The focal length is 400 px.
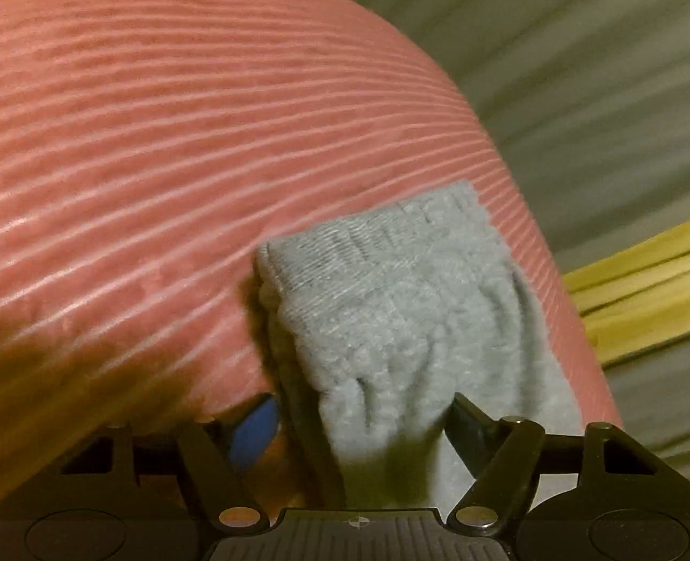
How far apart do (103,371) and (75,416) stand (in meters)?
0.017

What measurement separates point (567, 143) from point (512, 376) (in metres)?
0.923

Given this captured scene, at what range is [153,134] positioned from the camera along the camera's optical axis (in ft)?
0.485

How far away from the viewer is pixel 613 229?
33.93 inches

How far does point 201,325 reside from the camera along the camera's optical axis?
13.6cm

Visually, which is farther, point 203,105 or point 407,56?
point 407,56

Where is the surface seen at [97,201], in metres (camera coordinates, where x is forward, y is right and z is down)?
(0.124, -0.088, -0.029)

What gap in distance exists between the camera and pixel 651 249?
822 millimetres

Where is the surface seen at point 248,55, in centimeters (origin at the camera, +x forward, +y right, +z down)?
(20.3, -5.6, -13.0)

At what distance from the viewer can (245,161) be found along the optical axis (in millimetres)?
176

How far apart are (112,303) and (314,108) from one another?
16.4 cm

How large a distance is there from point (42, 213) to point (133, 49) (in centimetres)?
9.7

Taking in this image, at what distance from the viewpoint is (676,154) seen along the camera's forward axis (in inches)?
27.23

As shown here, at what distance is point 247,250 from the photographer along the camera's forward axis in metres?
0.160

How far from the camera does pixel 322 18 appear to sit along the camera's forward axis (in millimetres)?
281

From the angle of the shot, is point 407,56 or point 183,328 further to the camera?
point 407,56

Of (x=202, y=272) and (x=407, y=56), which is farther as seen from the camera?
(x=407, y=56)
